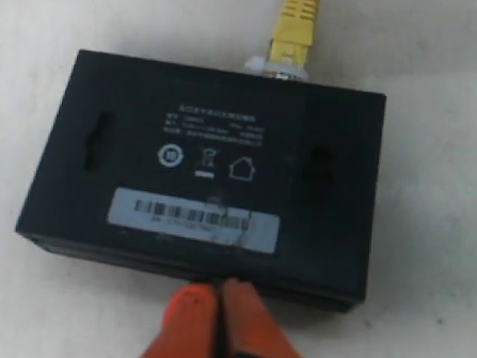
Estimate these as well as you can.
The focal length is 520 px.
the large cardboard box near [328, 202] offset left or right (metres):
not in this picture
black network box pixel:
[209, 171]
